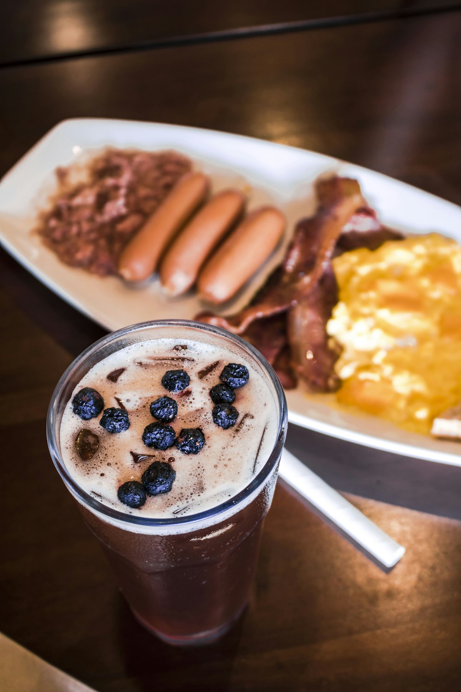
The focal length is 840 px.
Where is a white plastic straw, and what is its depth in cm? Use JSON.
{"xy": [339, 510], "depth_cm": 39.5}
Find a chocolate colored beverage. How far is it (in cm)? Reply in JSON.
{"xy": [172, 468], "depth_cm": 30.6}
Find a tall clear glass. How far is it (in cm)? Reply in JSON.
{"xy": [188, 546], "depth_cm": 31.1}
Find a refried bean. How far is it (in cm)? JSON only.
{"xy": [108, 205], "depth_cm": 55.9}
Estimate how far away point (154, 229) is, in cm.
53.5
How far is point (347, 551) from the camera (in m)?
0.397
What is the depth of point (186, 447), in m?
0.309
